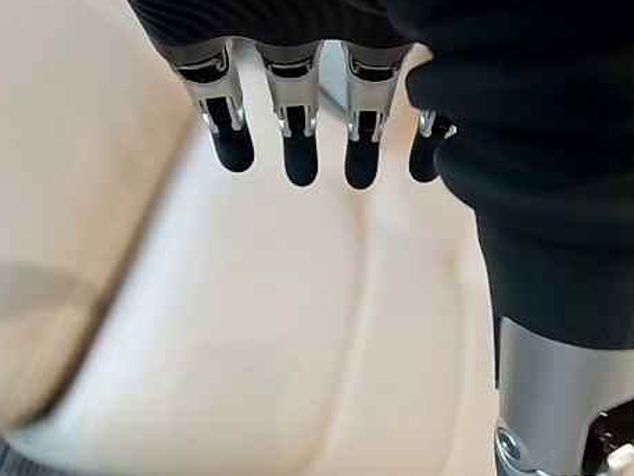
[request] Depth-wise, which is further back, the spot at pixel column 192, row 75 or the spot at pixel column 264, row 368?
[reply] The spot at pixel column 264, row 368.
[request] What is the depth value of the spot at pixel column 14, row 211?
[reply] 9.4 inches.
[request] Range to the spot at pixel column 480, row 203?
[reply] 2.4 inches.
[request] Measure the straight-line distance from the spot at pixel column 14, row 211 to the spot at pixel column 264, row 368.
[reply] 7.4 inches.
